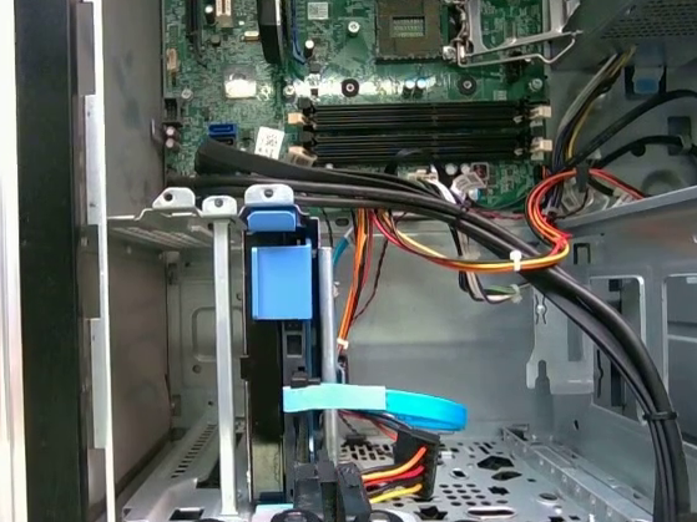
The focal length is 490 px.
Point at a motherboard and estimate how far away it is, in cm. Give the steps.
Position in the image: (311, 75)
Opposite edges: (164, 66), (537, 104)
Size in pixels = sqrt((537 - 164)**2 + (104 - 66)**2) = 375 px
Real size ~ 23.7 cm
Depth = focal length * real size / size in pixels = 490 * 23.7 / 375 = 31.0 cm
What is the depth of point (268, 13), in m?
0.251
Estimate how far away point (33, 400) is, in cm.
16.1
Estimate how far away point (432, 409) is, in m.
0.169
